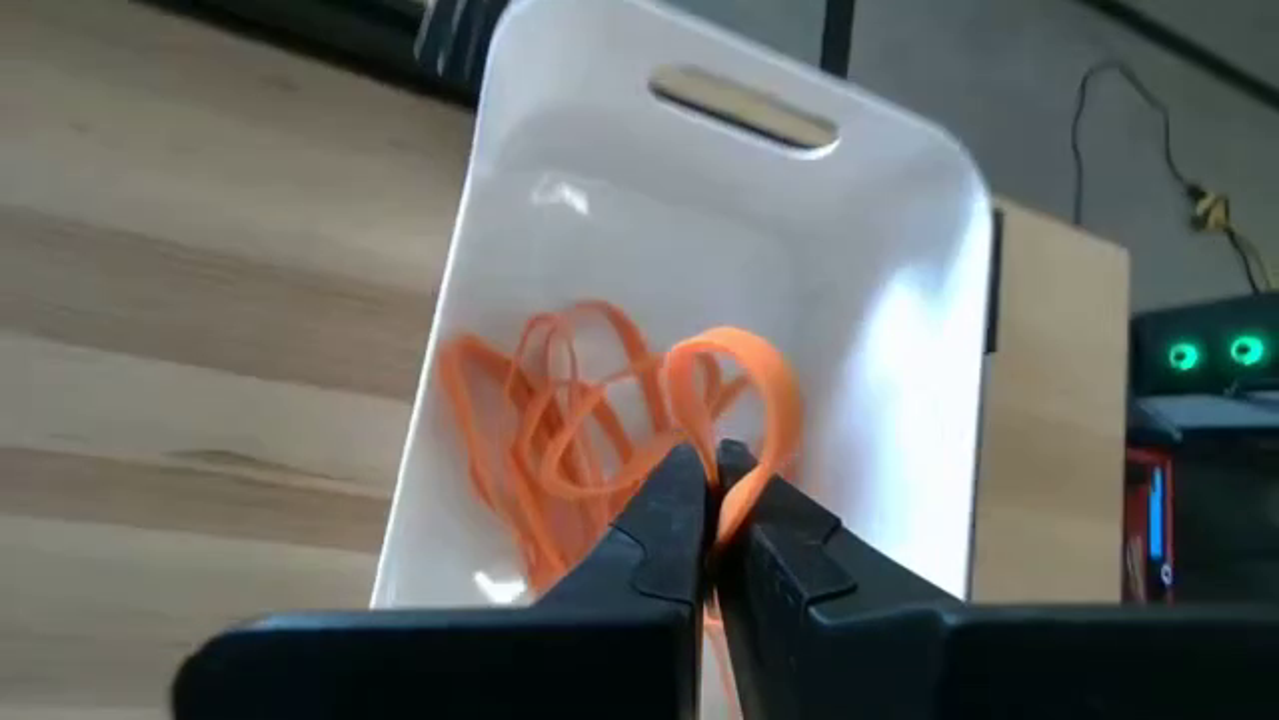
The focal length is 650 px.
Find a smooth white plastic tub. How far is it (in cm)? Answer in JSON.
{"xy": [636, 207], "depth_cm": 22.2}
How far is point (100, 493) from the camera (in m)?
0.17
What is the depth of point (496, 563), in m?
0.20
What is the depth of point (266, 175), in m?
0.19
